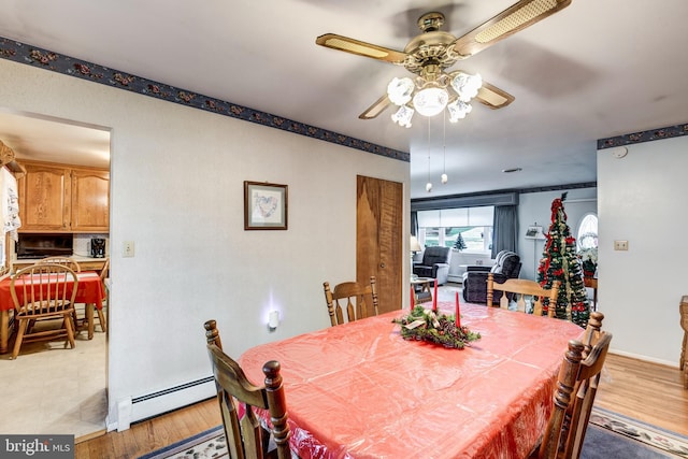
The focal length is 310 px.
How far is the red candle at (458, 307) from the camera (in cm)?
164.2
